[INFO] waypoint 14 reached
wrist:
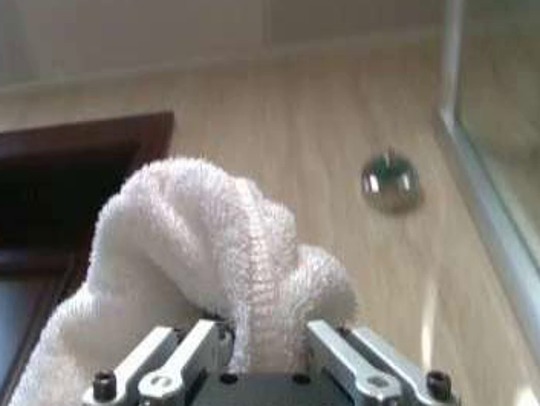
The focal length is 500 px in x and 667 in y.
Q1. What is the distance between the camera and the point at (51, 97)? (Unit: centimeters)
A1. 121.7 centimetres.

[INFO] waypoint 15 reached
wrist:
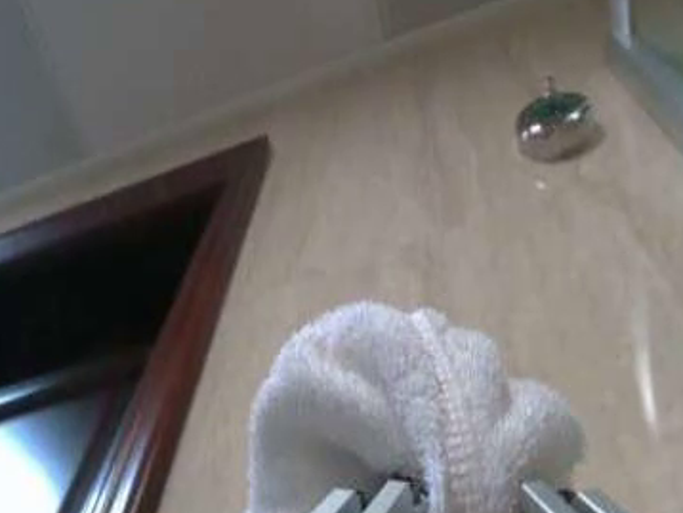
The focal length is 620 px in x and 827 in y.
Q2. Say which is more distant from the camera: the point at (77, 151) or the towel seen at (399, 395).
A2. The point at (77, 151).

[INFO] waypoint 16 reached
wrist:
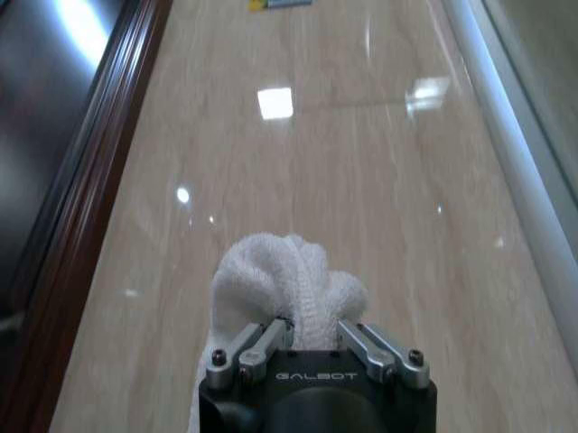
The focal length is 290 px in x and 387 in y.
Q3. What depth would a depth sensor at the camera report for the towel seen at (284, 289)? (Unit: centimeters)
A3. 20.4 centimetres.

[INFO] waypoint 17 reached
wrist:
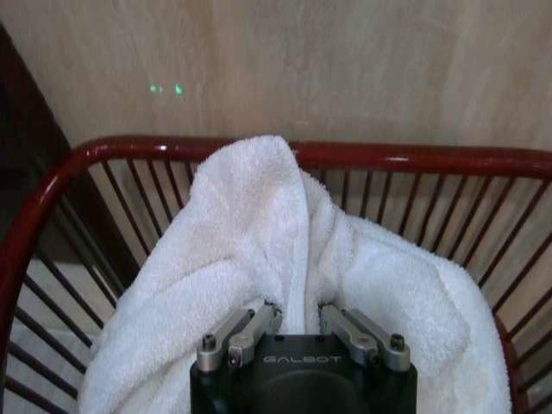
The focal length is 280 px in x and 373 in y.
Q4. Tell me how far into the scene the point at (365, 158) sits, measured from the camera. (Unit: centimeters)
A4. 21.6 centimetres.

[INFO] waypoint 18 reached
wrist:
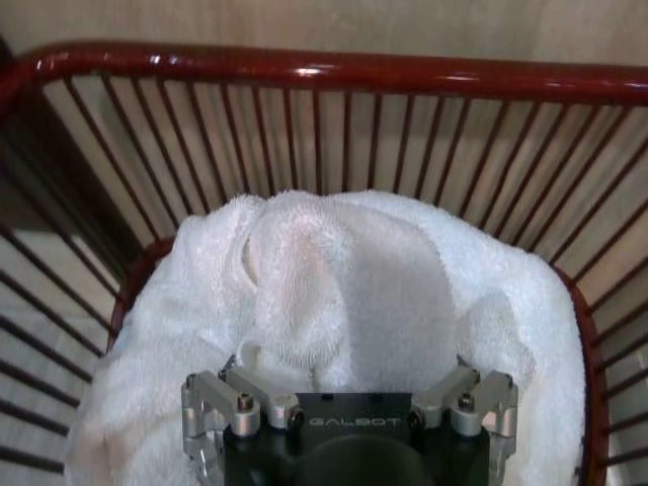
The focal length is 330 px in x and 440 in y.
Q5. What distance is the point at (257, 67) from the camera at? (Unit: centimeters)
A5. 20.7 centimetres.

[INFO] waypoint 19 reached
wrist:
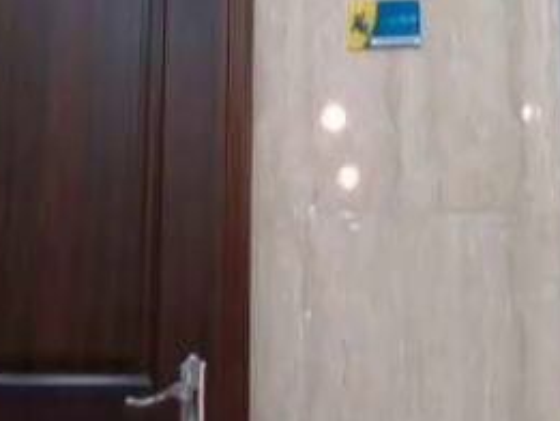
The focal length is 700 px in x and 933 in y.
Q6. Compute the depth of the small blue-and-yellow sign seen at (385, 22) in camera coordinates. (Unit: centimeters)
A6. 120.4 centimetres.

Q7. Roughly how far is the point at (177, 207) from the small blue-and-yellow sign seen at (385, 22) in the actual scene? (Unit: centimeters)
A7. 45.2 centimetres.

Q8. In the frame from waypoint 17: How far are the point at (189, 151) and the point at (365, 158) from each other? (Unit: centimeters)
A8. 14.7 centimetres.

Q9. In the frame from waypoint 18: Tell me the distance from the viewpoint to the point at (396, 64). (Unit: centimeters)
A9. 20.2 centimetres.

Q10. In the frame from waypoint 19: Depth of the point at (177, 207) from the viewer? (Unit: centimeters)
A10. 130.2 centimetres.

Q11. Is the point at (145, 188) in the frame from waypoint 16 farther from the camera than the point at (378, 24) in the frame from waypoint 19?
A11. No.

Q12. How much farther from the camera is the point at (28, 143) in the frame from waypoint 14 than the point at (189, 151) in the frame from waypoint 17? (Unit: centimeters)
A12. 78.4 centimetres.

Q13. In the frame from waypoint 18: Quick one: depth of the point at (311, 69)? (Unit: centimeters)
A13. 20.6 centimetres.

